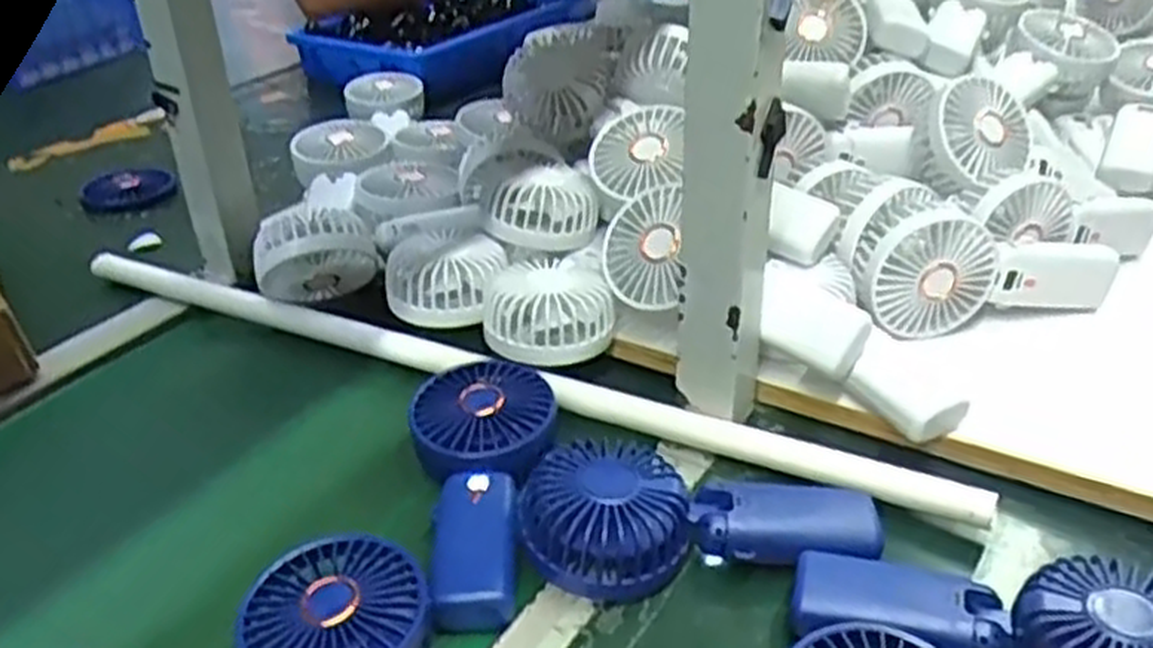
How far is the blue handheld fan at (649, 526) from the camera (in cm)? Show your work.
Endpoints: (523, 484), (879, 556)
Real size ≈ 19.2 cm
Apparent size = √((879 − 523)² + (556 − 484)²) = 363 px
Focal length ≈ 970 px
Depth = focal length × real size / apparent size = 970 × 19.2 / 363 = 51.3 cm
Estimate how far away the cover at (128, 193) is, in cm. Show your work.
Endpoints: (79, 195), (177, 185)
Real size ≈ 9.7 cm
Apparent size = √((177 − 79)² + (195 − 185)²) = 99 px
Depth = focal length × real size / apparent size = 970 × 9.7 / 99 = 95.0 cm
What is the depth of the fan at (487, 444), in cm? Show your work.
Endpoints: (468, 362), (501, 629)
Real size ≈ 15.4 cm
Apparent size = √((501 − 468)² + (629 − 362)²) = 269 px
Depth = focal length × real size / apparent size = 970 × 15.4 / 269 = 55.5 cm
